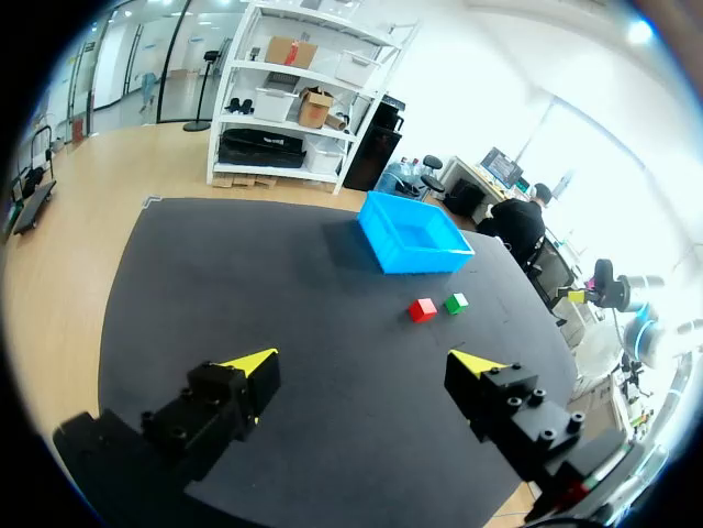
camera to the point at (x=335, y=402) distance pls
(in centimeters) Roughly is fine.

Looks like 23 centimeters.

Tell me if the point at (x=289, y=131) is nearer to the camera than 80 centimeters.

no

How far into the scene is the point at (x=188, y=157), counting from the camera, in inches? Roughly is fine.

Its depth is about 58 inches.

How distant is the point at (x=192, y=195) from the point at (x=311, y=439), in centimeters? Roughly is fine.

171 centimeters

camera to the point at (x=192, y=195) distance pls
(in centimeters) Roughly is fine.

Somewhere near 125 centimeters.

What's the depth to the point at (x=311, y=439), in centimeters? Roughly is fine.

That's 19 centimeters.

